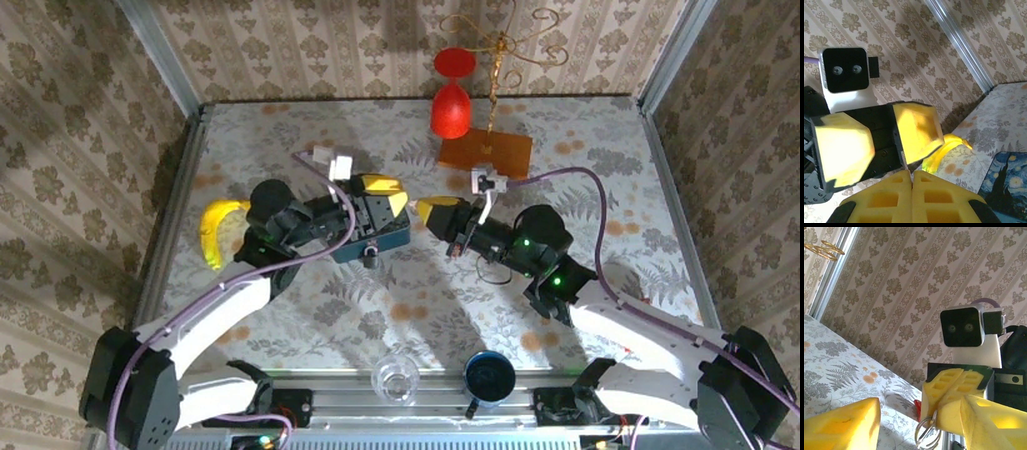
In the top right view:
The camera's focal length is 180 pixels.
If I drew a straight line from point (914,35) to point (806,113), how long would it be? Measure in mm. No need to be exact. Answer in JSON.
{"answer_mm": 624}
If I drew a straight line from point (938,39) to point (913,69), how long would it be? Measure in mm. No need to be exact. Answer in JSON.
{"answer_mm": 174}
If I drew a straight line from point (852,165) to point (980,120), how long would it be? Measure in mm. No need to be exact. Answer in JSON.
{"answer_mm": 632}
